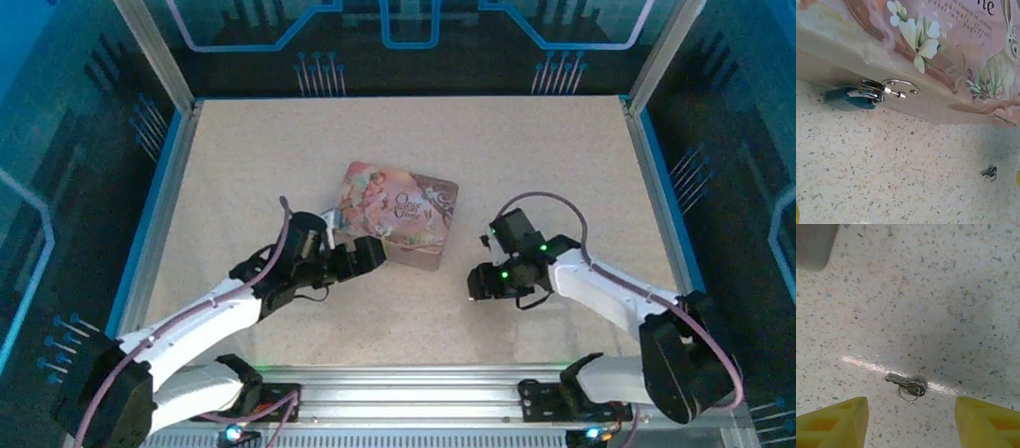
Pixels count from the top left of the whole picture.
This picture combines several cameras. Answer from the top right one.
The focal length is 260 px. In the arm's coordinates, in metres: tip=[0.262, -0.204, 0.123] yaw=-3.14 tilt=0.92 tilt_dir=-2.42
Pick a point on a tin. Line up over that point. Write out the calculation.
Tin: at (970, 31)
Spot straight below the gripper: (803, 172)
Error right in the image ≈ 0.067 m
Error up in the image ≈ 0.090 m
Image right, in the arm's axes = (cos(yaw), sin(yaw)) = (cos(-3.14), sin(-3.14)) = (-1.000, -0.002)
Image up, in the arm's axes = (-sin(yaw), cos(yaw)) = (0.002, -1.000)
Move = error right × image right + error up × image up = 0.067 × (-1.000, -0.002) + 0.090 × (0.002, -1.000) = (-0.067, -0.090) m
New position = tip + move = (0.262, -0.204) + (-0.067, -0.090) = (0.195, -0.294) m
Length of the move = √((-0.067)² + (-0.090)²) = 0.112 m
Already lined up (within 0.02 m)? 0.112 ≥ 0.02, so no
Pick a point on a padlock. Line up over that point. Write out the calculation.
Padlock: at (853, 98)
Spot straight below the gripper: (803, 172)
Error right in the image ≈ 0.012 m
Error up in the image ≈ 0.048 m
Image right, in the arm's axes = (cos(yaw), sin(yaw)) = (cos(-3.14), sin(-3.14)) = (-1.000, -0.002)
Image up, in the arm's axes = (-sin(yaw), cos(yaw)) = (0.002, -1.000)
Move = error right × image right + error up × image up = 0.012 × (-1.000, -0.002) + 0.048 × (0.002, -1.000) = (-0.012, -0.048) m
New position = tip + move = (0.262, -0.204) + (-0.012, -0.048) = (0.250, -0.252) m
Length of the move = √((-0.012)² + (-0.048)²) = 0.049 m
Already lined up (within 0.02 m)? 0.049 ≥ 0.02, so no
